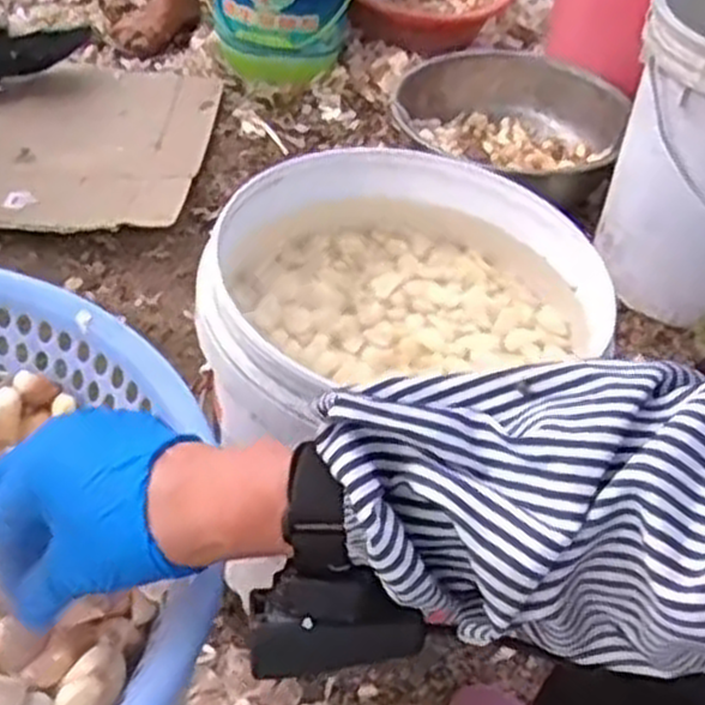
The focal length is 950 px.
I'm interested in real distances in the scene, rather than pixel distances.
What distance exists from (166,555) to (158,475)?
1.30 inches

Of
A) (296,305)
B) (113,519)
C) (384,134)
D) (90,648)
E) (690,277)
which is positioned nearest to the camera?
(113,519)

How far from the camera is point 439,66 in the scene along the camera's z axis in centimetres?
164.0

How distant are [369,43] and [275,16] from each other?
0.261 m

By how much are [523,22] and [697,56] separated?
1014 mm

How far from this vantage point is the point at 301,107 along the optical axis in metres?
1.642

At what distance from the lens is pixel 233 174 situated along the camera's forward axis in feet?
4.845

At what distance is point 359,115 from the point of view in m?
1.651

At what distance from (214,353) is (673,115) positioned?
744 millimetres

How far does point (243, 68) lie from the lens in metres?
1.727

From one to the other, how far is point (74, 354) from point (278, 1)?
121.3 cm

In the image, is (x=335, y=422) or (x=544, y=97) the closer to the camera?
(x=335, y=422)

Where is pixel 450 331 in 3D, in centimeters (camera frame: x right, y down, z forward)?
(7.9, -1.7, 77.4)

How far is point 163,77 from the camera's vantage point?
1627 millimetres

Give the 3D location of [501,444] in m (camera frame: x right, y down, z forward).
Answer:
(0.055, 0.034, 0.355)

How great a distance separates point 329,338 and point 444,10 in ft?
4.041

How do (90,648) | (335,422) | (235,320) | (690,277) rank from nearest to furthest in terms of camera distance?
(335,422)
(90,648)
(235,320)
(690,277)

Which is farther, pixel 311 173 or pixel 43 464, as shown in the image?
pixel 311 173

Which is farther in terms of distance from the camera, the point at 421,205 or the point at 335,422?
the point at 421,205

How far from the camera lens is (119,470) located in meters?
0.395

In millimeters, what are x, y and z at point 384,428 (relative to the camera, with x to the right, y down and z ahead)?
(12, 28, 350)

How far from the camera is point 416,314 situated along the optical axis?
785 millimetres

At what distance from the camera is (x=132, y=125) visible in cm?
149.2
